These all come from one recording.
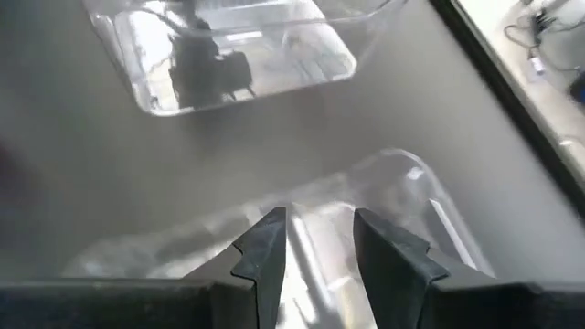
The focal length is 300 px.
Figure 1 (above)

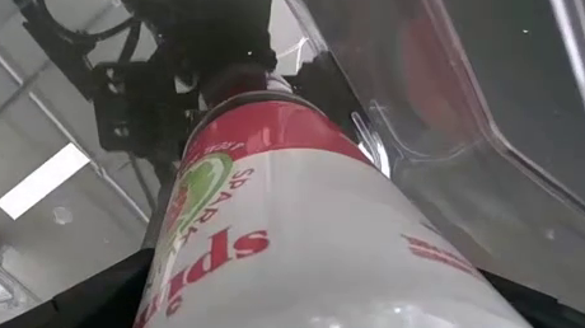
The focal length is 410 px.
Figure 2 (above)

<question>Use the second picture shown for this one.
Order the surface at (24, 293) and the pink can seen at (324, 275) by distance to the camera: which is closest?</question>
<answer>pink can seen at (324, 275)</answer>
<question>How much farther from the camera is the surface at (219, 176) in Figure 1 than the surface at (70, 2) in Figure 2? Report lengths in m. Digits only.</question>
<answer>0.17</answer>
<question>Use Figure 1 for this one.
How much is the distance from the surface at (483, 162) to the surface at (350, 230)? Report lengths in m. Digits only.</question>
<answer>0.22</answer>
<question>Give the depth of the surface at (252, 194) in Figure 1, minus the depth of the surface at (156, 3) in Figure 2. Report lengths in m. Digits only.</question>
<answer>0.16</answer>
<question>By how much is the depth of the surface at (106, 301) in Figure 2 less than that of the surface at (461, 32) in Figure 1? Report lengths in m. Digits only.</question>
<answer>0.41</answer>
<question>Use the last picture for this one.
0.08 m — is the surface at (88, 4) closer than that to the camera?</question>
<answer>No.</answer>
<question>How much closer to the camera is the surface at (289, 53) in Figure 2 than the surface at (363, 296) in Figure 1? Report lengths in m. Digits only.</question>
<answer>0.13</answer>
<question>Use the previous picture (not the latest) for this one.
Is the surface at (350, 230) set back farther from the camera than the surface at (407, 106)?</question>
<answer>No.</answer>
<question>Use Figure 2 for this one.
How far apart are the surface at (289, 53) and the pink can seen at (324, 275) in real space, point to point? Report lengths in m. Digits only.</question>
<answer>0.12</answer>
